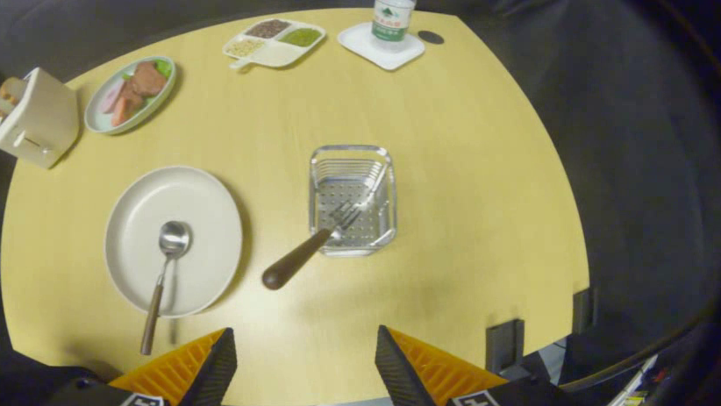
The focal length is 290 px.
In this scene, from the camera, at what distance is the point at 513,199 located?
397mm

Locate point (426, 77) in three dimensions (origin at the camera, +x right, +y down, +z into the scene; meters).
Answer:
(0.132, -0.268, 0.481)

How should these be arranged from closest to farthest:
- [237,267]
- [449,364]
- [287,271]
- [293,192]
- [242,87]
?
[449,364]
[287,271]
[237,267]
[293,192]
[242,87]

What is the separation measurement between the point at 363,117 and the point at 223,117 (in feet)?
0.708

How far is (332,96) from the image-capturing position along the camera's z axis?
1.412 feet

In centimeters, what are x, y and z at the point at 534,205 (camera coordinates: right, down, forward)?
(28.1, -0.3, 40.0)

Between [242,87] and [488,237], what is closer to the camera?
[488,237]

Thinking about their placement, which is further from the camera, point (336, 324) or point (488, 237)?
point (488, 237)

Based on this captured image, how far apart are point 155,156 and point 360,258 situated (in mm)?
350

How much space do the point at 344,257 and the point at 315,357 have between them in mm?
139

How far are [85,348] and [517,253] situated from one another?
67.5cm

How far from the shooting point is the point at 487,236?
364 mm

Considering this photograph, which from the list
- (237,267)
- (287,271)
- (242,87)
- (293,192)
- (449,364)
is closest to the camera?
(449,364)

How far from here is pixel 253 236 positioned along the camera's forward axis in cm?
32.6

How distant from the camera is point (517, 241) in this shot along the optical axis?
1.209 feet

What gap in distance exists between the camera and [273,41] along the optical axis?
459 mm

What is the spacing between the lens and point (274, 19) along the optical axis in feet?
1.642

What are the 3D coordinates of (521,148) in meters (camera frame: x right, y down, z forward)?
(0.288, -0.115, 0.445)

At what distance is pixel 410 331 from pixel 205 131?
1.394 ft

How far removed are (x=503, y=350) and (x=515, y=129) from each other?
1.364 ft

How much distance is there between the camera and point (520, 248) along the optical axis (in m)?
0.365

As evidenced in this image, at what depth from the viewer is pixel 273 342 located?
0.915 feet

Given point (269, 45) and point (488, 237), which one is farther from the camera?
point (269, 45)
